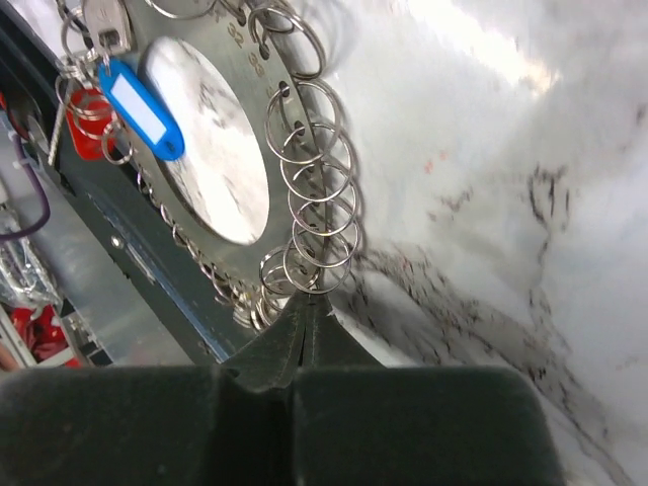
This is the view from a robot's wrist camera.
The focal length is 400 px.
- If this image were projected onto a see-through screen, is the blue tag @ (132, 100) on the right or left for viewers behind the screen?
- right
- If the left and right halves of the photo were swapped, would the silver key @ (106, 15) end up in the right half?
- yes
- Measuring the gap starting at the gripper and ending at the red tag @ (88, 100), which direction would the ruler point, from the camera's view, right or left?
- left
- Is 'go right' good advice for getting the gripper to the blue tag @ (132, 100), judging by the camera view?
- no
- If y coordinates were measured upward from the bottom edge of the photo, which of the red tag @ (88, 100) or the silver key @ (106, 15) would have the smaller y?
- the red tag
